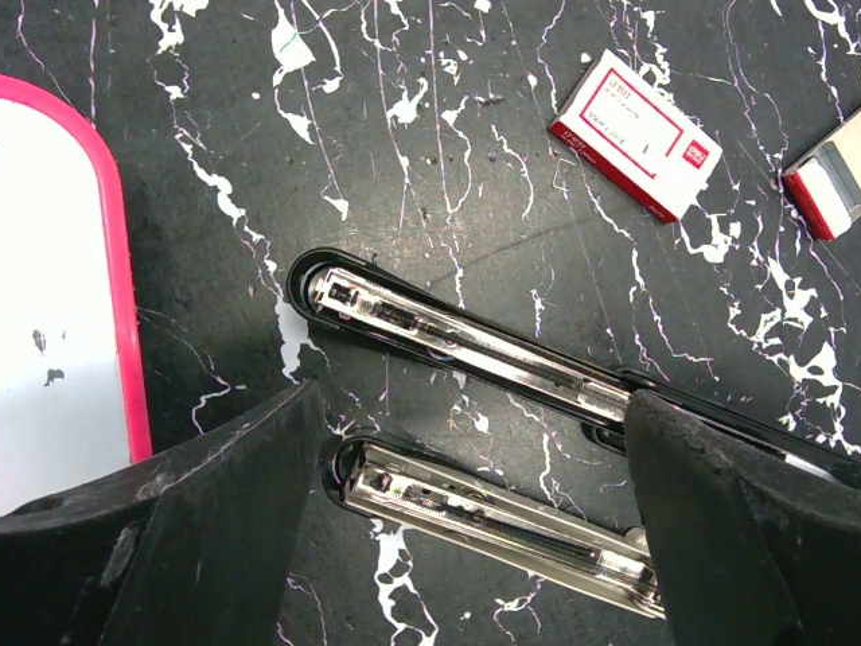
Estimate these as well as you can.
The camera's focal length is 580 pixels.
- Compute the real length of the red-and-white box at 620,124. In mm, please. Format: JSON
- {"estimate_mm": 70}
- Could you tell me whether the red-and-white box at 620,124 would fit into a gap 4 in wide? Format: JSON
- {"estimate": true}
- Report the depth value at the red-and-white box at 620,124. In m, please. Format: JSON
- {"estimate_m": 0.243}
